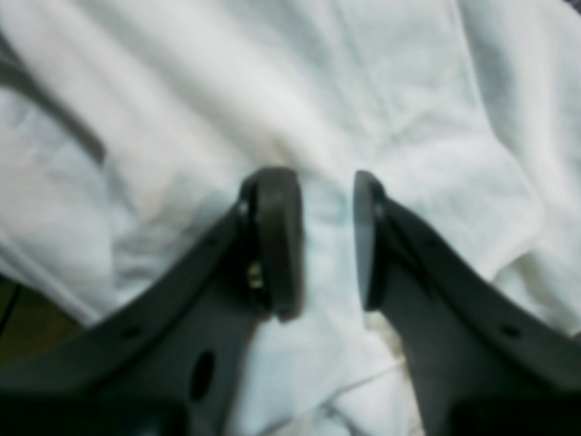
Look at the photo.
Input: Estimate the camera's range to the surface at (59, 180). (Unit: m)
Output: Close to 0.119m.
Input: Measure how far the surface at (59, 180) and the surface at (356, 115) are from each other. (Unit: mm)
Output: I'd say 102mm.
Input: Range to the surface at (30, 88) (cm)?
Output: The depth is 11.1cm.
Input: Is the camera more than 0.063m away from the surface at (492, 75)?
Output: Yes.
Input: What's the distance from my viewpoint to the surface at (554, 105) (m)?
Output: That's 0.106m.
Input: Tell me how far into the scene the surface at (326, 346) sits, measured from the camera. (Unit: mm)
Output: Its depth is about 107mm.
